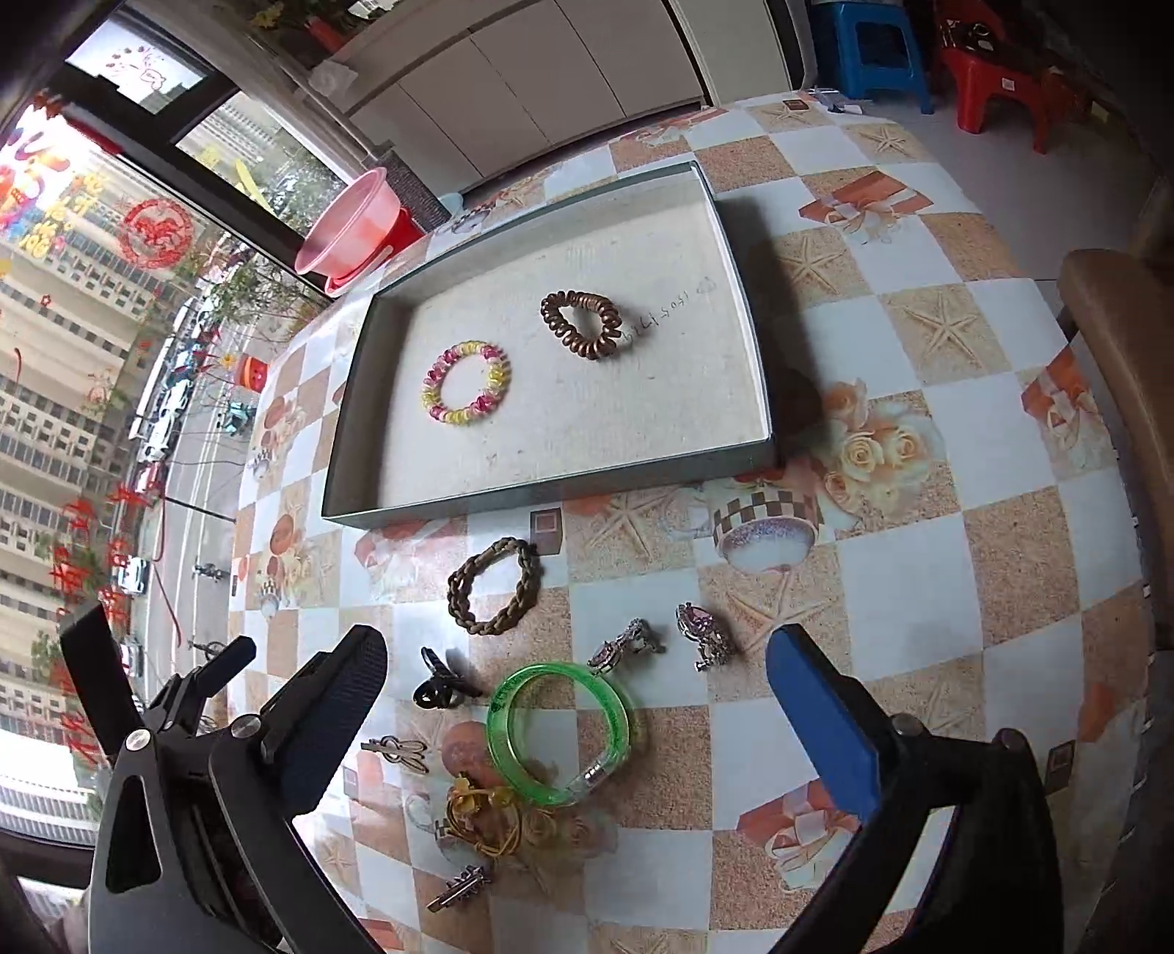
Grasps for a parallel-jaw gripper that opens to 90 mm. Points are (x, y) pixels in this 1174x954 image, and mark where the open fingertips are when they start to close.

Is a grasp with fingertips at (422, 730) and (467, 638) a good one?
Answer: Yes

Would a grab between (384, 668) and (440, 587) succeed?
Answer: No

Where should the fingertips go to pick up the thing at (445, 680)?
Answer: [[428, 720], [464, 655]]

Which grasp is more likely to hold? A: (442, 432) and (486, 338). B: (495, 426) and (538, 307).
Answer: A

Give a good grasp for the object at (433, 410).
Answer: [[429, 432], [500, 335]]

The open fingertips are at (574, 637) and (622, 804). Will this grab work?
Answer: Yes

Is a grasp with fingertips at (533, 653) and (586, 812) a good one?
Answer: Yes

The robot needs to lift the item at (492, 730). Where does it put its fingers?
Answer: [[543, 647], [608, 804]]

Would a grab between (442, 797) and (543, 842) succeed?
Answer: Yes

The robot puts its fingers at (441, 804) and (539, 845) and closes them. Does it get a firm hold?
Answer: Yes

